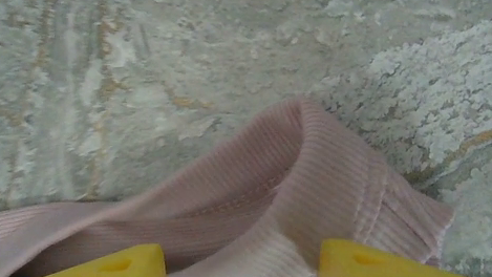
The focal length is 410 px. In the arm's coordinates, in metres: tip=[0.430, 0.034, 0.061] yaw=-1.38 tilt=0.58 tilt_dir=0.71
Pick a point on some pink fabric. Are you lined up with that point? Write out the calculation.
Pink fabric: pixel (241, 220)
Going straight down, the gripper lands at: (257, 245)
Error right in the picture: about -0.011 m
Error up in the picture: about 0.001 m
Picture right, in the arm's axes = (cos(yaw), sin(yaw)) = (cos(-1.38), sin(-1.38)) = (0.190, -0.982)
Picture up, in the arm's axes = (-sin(yaw), cos(yaw)) = (0.982, 0.190)
Move = error right * picture right + error up * picture up = -0.011 * (0.190, -0.982) + 0.001 * (0.982, 0.190) = (-0.001, 0.011) m
New position = tip + move = (0.430, 0.034) + (-0.001, 0.011) = (0.429, 0.045) m
Distance to move = sqrt((-0.001)^2 + 0.011^2) = 0.011 m
Lined up (within 0.02 m)? 0.011 < 0.02, so yes
